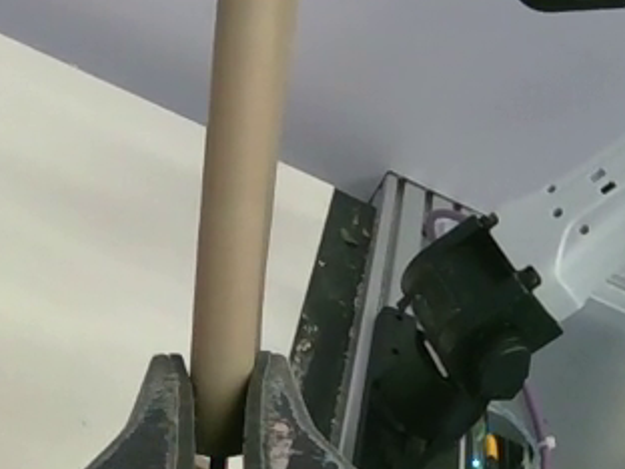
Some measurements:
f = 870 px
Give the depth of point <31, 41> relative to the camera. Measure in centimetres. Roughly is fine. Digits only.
83
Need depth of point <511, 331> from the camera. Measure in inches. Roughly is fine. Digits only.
20
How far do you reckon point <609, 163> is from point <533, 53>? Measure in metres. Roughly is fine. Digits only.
0.30
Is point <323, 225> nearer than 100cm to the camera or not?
Yes
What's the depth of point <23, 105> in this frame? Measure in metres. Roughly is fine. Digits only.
0.69
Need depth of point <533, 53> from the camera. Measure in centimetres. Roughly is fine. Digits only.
78
